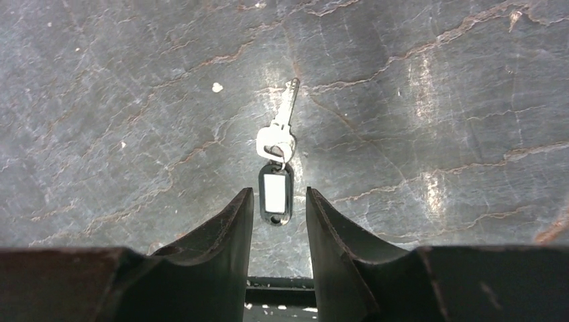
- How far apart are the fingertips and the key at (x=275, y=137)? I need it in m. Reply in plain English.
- Estimated at 0.048 metres.
